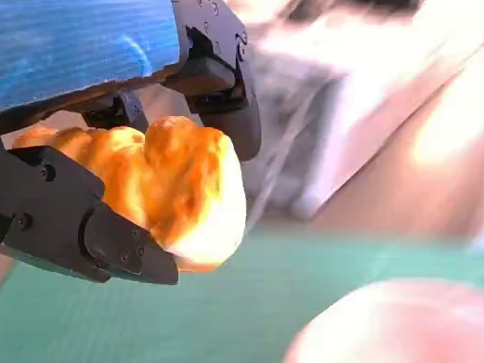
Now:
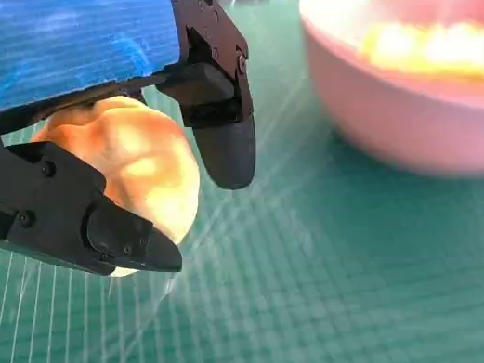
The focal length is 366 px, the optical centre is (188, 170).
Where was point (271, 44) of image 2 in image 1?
[276, 301]
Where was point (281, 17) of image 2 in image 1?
[296, 261]
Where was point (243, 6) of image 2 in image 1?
[259, 236]
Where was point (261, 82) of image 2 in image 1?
[251, 361]
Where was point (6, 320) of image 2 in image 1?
out of view
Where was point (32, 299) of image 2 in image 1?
out of view
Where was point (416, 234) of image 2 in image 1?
out of view
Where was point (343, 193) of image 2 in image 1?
out of view
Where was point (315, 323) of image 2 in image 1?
out of view
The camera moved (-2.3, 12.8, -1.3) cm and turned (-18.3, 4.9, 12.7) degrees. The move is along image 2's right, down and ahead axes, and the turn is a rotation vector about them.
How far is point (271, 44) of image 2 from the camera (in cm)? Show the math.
Match in image 1: (276, 301)
Lens distortion: small
Corrected for the turn = (276, 301) rotated by (18.3, -4.9, -12.7) degrees = (252, 161)
Parallax in y = 161 - 44 = 117 px
Pixels from centre = 161 - 170 = -9 px
Depth = (focal length × move down - pixels from centre × move ahead) / parallax = (366 × 12.8 - (-9) × (-1.3)) / 117 = (4684.8 - 11.7) / 117 = 4673.1 / 117 = 39.9 cm
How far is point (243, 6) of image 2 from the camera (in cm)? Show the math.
Match in image 1: (259, 236)
Lens distortion: small
Corrected for the turn = (259, 236) rotated by (18.3, -4.9, -12.7) degrees = (227, 105)
Parallax in y = 105 - 6 = 99 px
Pixels from centre = 105 - 170 = -65 px
Depth = (focal length × move down - pixels from centre × move ahead) / parallax = (366 × 12.8 - (-65) × (-1.3)) / 99 = (4684.8 - 84.5) / 99 = 4600.3 / 99 = 46.5 cm
